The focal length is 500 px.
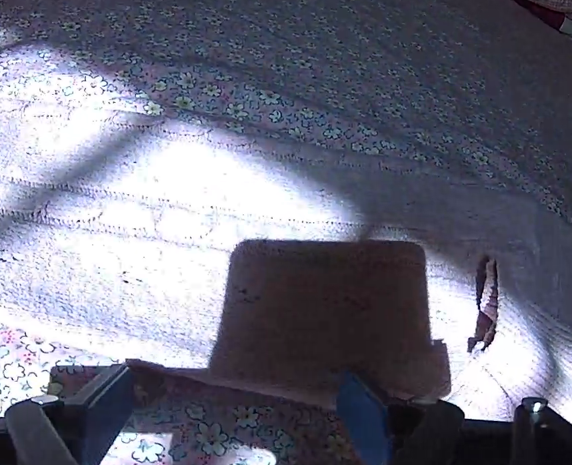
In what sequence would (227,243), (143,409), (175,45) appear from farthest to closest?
(175,45)
(227,243)
(143,409)

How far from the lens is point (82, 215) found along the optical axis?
0.680 feet

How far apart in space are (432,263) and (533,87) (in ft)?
1.21

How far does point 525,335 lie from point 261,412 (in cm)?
15.7

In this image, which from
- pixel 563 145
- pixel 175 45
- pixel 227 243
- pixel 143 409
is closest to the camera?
pixel 143 409

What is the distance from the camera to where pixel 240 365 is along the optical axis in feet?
0.61

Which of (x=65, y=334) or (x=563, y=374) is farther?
(x=563, y=374)

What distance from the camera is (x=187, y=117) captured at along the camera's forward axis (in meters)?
0.27

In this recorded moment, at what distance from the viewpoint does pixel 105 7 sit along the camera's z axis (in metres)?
0.32

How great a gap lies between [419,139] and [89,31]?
235mm

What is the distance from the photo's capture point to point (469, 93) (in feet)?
1.37

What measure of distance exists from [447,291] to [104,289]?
0.546 ft

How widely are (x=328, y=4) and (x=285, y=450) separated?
0.40 m

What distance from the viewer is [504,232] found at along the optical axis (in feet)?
0.95

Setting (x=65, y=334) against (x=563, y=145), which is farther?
(x=563, y=145)

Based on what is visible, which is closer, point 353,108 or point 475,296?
point 475,296

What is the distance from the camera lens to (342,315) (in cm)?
20.3

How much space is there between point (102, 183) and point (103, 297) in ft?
0.20

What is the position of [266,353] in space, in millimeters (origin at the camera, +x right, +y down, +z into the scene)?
(-7, 47, 189)

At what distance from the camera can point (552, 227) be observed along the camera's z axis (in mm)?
315

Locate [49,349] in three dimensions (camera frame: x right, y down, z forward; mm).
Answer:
(-87, 43, 166)

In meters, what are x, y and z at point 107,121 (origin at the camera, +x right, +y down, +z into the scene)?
(-0.093, -0.059, 0.248)

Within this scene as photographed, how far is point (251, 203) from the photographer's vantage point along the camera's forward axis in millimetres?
243
